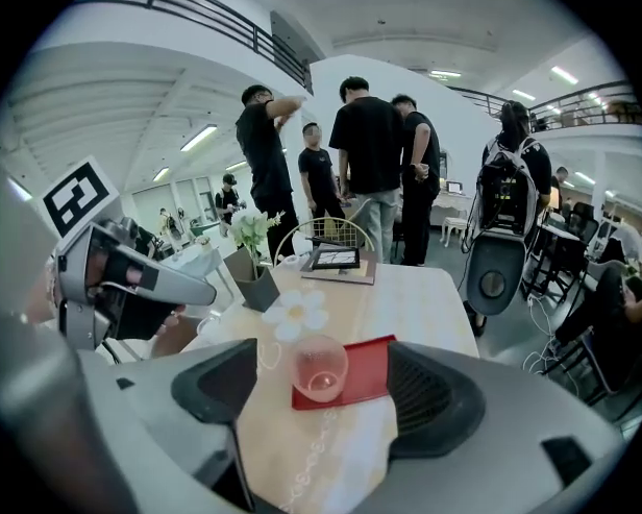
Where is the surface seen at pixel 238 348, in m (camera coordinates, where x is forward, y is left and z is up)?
(0.070, 0.044, -0.048)

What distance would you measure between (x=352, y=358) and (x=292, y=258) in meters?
0.43

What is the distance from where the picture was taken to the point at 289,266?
57.4 cm

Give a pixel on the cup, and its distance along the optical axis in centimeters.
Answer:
[321,367], 22.9 centimeters

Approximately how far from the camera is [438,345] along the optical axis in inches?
9.34

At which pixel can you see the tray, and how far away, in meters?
(369, 367), 0.230 meters

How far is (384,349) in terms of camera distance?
255 mm

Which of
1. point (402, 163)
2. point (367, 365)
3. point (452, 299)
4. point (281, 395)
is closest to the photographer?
point (281, 395)

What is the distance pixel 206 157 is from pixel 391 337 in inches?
200.51

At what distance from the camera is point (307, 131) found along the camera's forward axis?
1.44 meters

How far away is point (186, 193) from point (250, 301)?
542.5 cm

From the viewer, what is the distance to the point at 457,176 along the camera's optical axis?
85.66 inches

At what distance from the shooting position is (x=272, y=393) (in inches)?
8.11

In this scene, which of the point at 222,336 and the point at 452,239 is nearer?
the point at 222,336

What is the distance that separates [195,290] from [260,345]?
0.23 meters

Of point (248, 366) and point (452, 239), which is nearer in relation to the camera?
point (248, 366)

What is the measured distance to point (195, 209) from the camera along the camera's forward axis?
13.026ft

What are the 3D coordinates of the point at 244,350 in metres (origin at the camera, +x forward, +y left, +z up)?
(0.072, 0.041, -0.050)

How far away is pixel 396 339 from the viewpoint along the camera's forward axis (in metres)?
0.26
